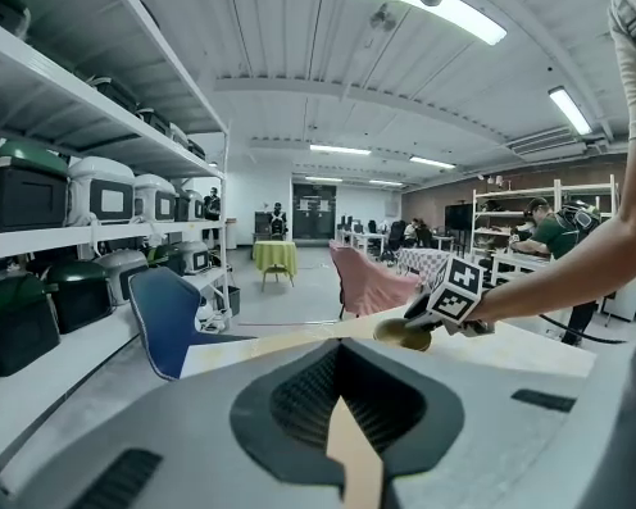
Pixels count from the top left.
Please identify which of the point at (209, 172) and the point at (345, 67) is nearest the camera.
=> The point at (209, 172) is closest.
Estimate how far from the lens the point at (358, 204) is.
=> I'd say 5.26 m.
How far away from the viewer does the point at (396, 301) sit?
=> Depth: 1.56 m.
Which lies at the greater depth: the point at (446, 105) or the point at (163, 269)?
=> I'd go with the point at (446, 105).
